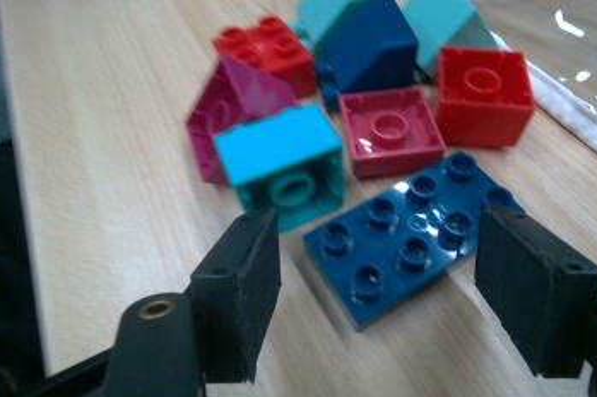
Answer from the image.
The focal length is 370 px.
Question: If a person looks straight into the lens, is the blue brick at (382, 250) on their right side relative to the teal block at (279, 151)? Return JSON.
Answer: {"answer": "no"}

Question: In the horizontal range covered by the blue brick at (382, 250) and the teal block at (279, 151), is the blue brick at (382, 250) at the right or left end? Return JSON.
Answer: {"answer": "right"}

Question: Pushing a blind up over this picture from the bottom, which disappears first: the blue brick at (382, 250) or the teal block at (279, 151)? Return JSON.
Answer: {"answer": "the blue brick"}

